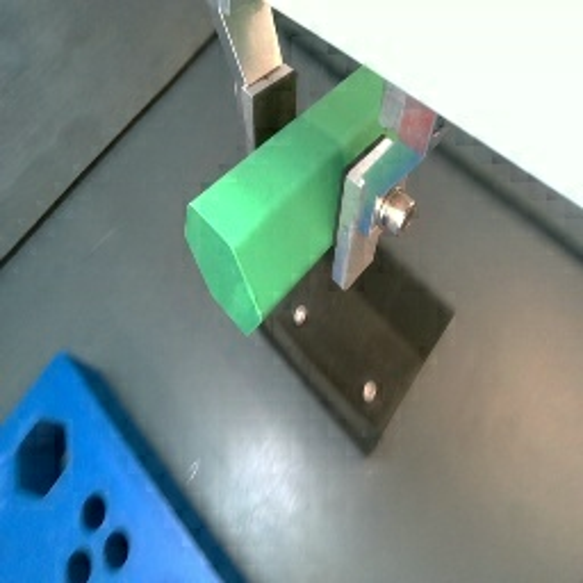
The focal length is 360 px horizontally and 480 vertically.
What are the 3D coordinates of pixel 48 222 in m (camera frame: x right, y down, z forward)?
(-0.258, -0.059, 0.387)

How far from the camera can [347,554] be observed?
0.863ft

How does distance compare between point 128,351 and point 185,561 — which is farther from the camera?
point 128,351

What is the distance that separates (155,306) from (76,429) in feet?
0.355

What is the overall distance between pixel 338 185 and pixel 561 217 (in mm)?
283

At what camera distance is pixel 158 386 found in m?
0.318

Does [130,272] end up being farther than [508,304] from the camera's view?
Yes

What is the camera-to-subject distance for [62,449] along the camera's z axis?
0.990 ft

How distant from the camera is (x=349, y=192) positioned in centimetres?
11.4

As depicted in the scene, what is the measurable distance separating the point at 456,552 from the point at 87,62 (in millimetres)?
484

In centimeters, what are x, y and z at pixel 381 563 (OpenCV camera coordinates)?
(7.1, 14.8, 25.9)

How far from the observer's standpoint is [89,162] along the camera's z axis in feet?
1.298

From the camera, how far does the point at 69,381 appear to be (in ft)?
0.903

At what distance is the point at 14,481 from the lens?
0.843 ft

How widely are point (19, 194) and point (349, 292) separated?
348 millimetres

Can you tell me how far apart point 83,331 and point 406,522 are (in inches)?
12.34

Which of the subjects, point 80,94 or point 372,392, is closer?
point 372,392

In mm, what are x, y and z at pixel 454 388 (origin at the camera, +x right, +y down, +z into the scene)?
(138, 58, 289)

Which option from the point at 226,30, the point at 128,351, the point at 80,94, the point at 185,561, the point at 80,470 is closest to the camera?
the point at 226,30

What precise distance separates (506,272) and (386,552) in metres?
0.206

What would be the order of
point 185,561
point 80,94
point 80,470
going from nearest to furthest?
1. point 185,561
2. point 80,470
3. point 80,94

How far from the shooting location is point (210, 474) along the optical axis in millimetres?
291

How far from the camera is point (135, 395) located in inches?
12.52
